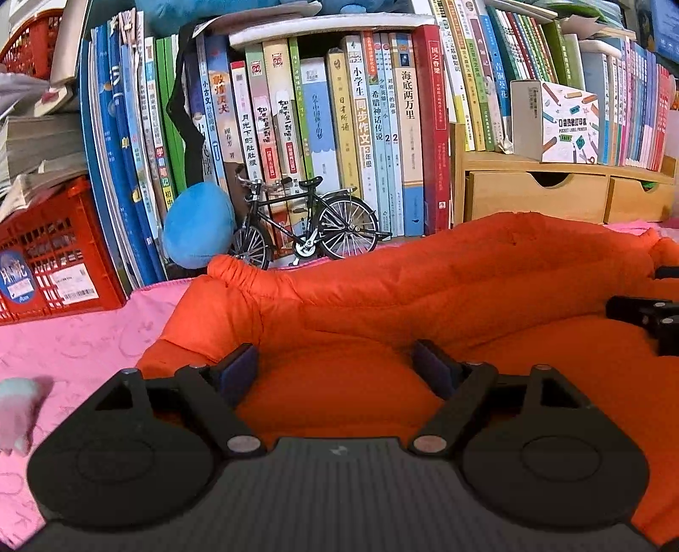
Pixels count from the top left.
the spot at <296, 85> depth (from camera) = 26.1 centimeters
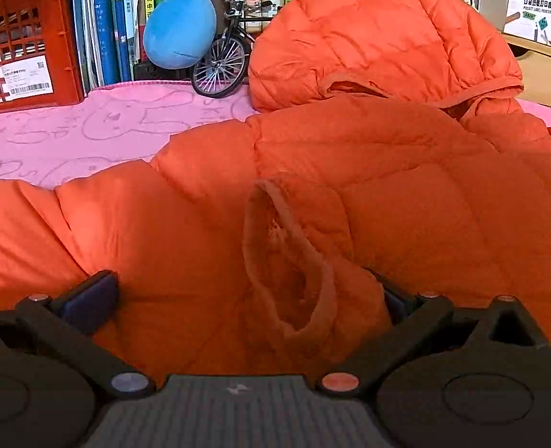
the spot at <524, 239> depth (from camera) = 14.9 centimeters
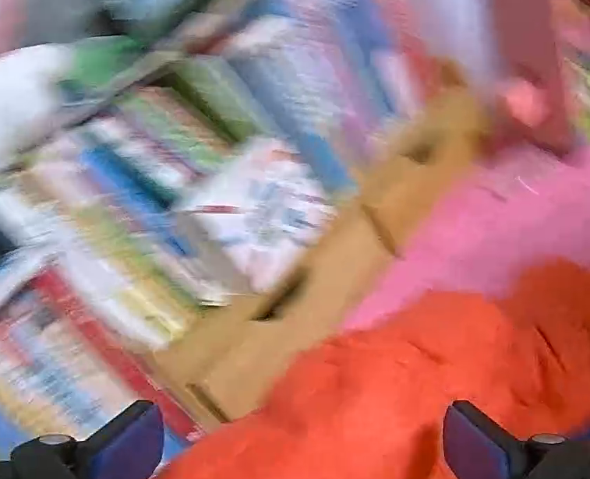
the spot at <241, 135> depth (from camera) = 56.9 centimeters
